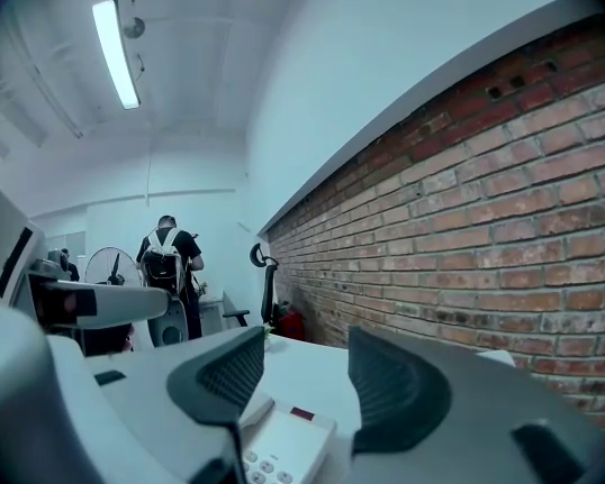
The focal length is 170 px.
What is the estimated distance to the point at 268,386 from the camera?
1.094ft

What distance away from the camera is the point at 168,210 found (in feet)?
6.126

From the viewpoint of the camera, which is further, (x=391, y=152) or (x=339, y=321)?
(x=339, y=321)

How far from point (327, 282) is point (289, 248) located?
629 mm

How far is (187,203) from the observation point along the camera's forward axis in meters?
1.980

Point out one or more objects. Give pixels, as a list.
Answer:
- phone (280, 462)

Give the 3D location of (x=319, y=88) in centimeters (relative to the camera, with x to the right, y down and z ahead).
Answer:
(7.7, -70.5, 62.2)

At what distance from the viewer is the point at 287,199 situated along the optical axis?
1084 millimetres

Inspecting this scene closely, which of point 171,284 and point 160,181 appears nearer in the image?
point 171,284

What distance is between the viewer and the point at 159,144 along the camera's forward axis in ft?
6.087

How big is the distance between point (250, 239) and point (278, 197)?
3.872 ft

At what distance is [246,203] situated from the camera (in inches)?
91.18

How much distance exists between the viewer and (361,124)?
46.9 cm

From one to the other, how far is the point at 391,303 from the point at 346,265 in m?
0.295

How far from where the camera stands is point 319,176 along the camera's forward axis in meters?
0.805

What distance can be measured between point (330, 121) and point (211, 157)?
2258 millimetres

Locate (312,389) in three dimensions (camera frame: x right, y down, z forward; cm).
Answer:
(2.1, 33.4, 31.2)

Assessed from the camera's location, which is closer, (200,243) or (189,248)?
(189,248)
